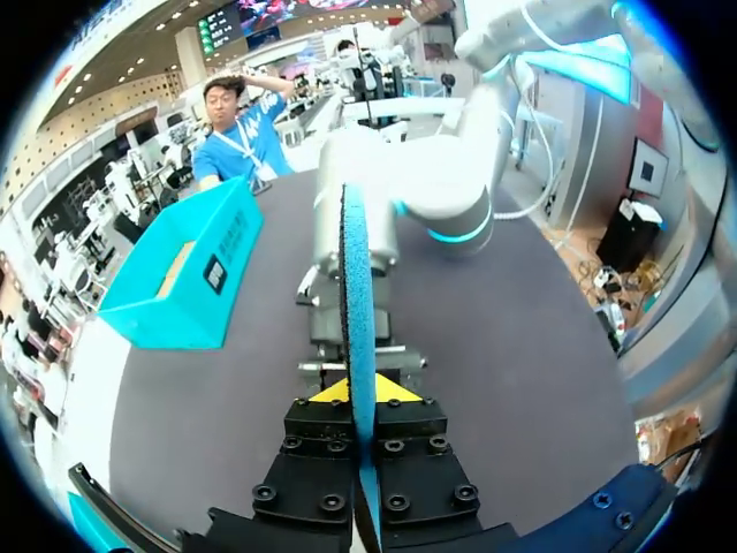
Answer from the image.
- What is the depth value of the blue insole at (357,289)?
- About 7.5 cm
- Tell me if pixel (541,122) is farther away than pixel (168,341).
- Yes
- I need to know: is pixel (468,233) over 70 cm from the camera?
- No
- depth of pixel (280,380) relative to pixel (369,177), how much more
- About 5.3 cm
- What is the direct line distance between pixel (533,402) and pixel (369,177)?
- About 34.2 cm
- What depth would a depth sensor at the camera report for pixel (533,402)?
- About 23.0 cm
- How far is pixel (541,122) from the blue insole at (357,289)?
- About 255.9 cm
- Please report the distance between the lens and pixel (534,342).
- About 28.2 cm
